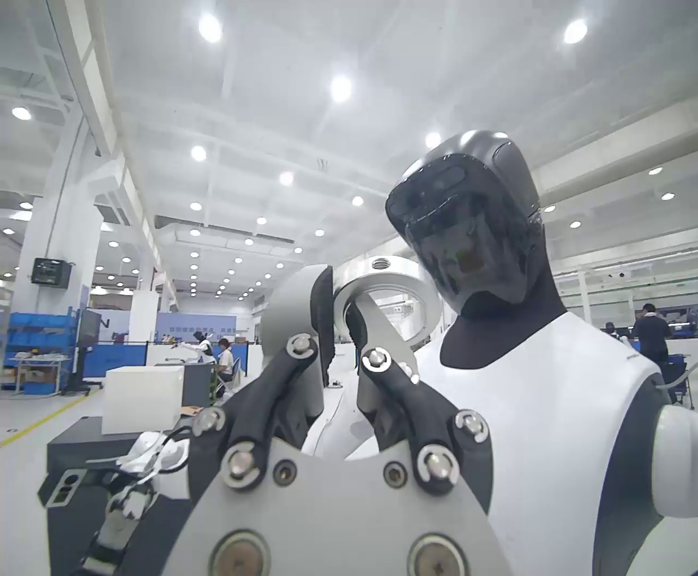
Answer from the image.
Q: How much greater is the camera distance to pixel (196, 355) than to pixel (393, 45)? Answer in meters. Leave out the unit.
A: 1.48
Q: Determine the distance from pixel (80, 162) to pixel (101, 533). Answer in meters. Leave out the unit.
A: 6.89
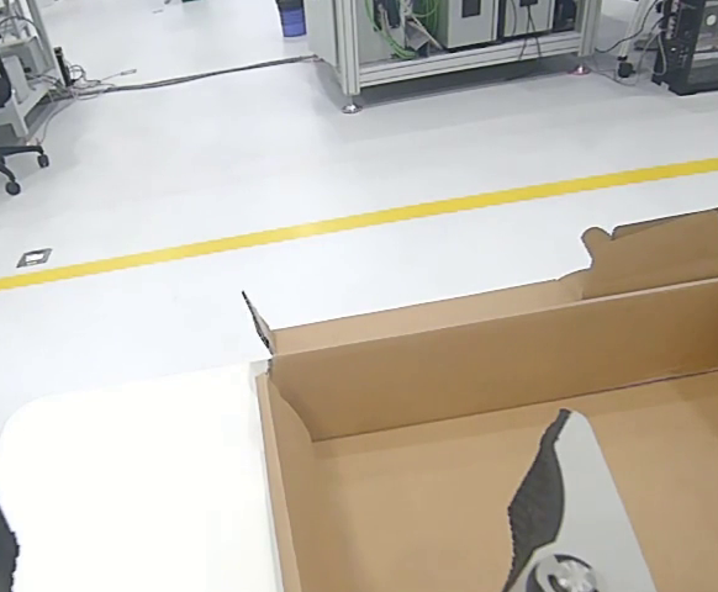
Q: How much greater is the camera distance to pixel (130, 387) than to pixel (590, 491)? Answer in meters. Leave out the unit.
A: 0.36
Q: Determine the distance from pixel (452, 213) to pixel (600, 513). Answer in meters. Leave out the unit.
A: 2.07
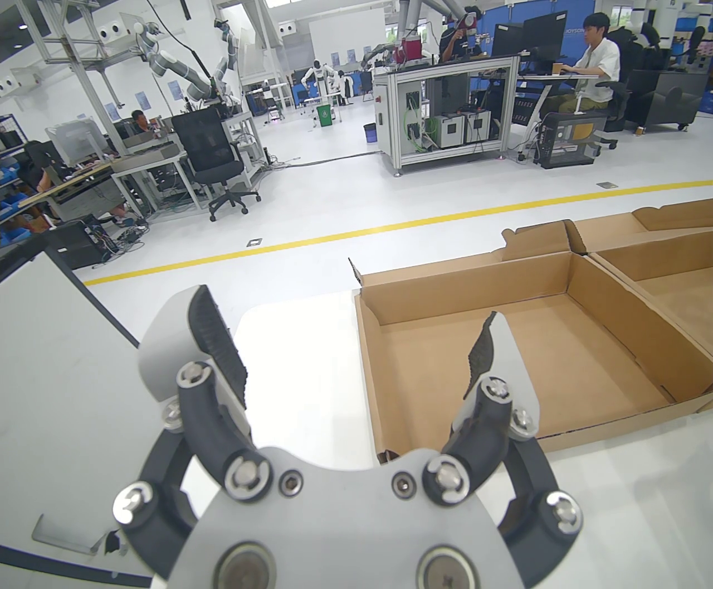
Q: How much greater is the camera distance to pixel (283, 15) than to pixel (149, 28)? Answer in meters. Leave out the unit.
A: 2.42
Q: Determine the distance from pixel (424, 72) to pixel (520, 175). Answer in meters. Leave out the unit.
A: 1.29
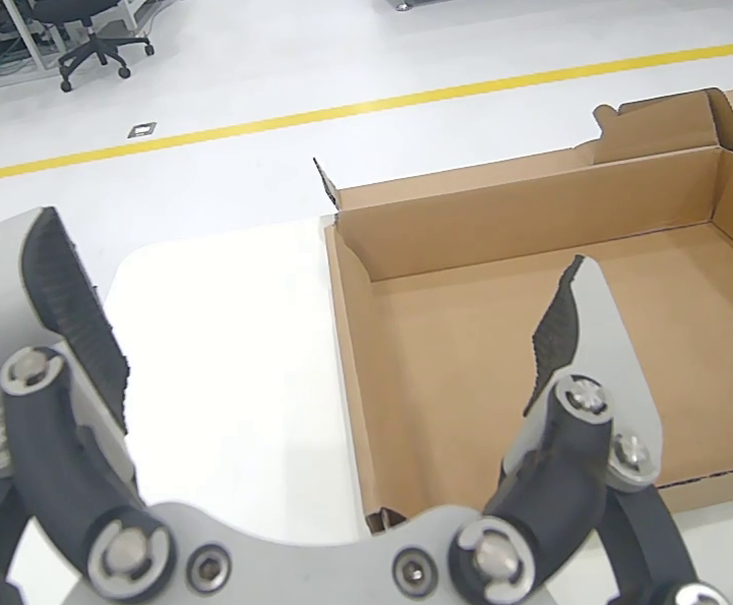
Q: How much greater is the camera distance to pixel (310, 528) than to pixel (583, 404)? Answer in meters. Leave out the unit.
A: 0.21
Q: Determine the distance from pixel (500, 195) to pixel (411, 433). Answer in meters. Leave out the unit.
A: 0.19
